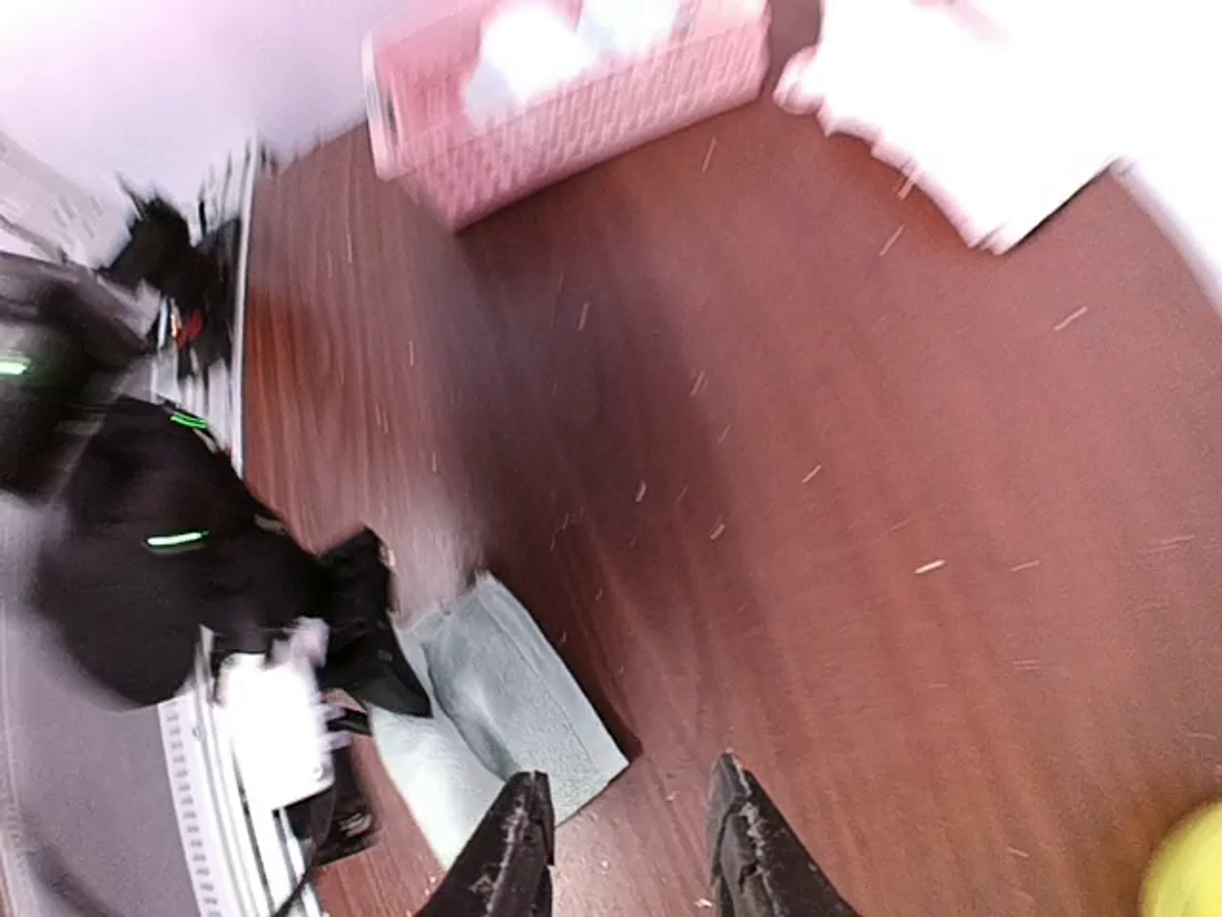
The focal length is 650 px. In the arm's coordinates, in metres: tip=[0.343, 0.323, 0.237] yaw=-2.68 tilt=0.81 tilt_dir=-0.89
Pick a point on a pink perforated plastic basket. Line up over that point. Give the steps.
Pink perforated plastic basket: at (464, 170)
Going straight down, the gripper lands at: (737, 726)
Offset right in the image ~ -0.152 m
Offset up in the image ~ 0.352 m
Image right, in the arm's axes = (cos(yaw), sin(yaw)) = (cos(-2.68), sin(-2.68)) = (-0.895, -0.445)
Image up, in the arm's axes = (-sin(yaw), cos(yaw)) = (0.445, -0.895)
Move = offset right * image right + offset up * image up = -0.152 * (-0.895, -0.445) + 0.352 * (0.445, -0.895) = (0.293, -0.247) m
New position = tip + move = (0.343, 0.323) + (0.293, -0.247) = (0.636, 0.076) m
Length of the move = sqrt(0.293**2 + (-0.247)**2) = 0.383 m
Lined up before moving (within 0.02 m)? 0.383 >= 0.02, so no
